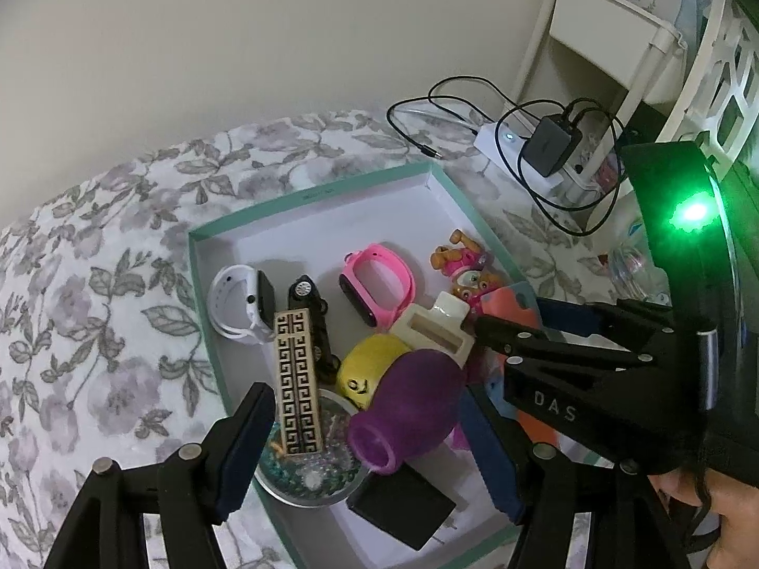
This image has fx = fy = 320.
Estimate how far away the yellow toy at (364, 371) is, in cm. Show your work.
True size ~ 4.5 cm
Opposite edges: (344, 397), (392, 335)
Apparent size = sqrt((392 - 344)**2 + (397 - 335)**2) = 78 px
Depth = focal length * true size / apparent size = 320 * 4.5 / 78 = 18.5 cm
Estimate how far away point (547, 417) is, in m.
0.099
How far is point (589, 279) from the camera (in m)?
0.274
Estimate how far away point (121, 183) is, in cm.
28.5
